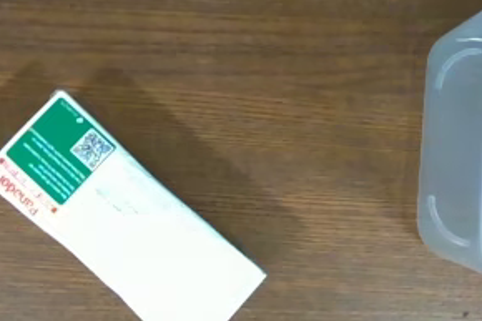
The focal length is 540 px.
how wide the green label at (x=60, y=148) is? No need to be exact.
3 cm.
